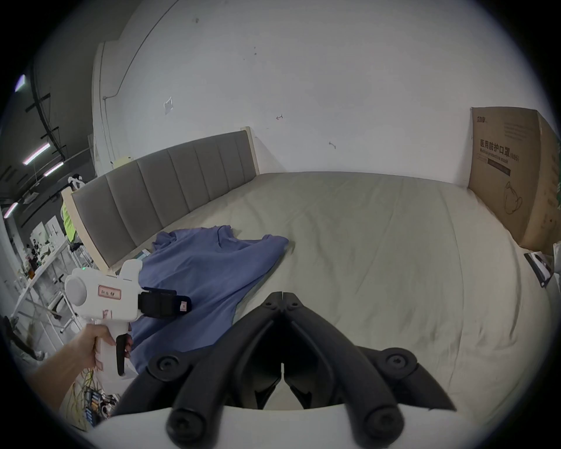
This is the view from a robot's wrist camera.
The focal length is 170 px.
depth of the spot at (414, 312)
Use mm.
187 mm.
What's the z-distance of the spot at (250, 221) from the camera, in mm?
556 mm.
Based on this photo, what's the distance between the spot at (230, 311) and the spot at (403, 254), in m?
0.376 m.
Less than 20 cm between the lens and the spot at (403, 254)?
No.
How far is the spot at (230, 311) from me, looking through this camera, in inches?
10.3 in.
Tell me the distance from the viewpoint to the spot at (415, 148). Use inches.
26.2 in.
